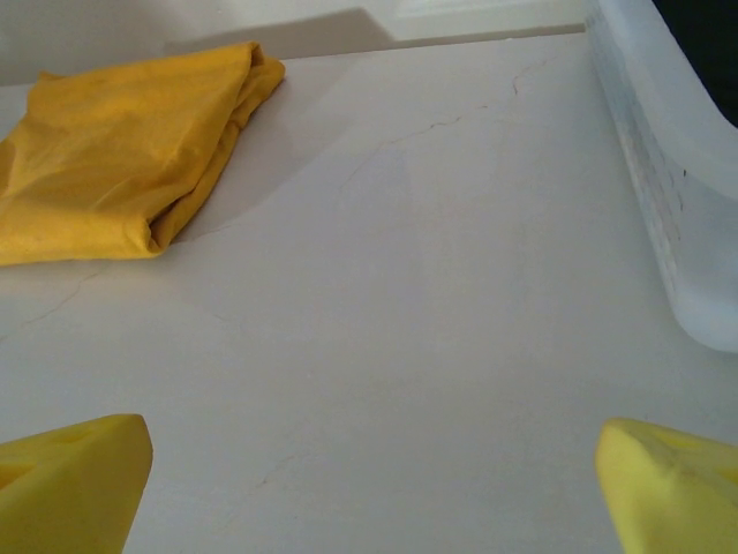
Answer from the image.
Q1. Approach-axis distance from fingertips to the orange-yellow cloth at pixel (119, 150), please.
1: 24 cm
2: 40 cm
A1. 1: 24 cm

Q2. wrist cam: the orange-yellow cloth above or below the jaws' center line, how far
Answer in centimeters. A rough figure will do.
A2. 1 cm up

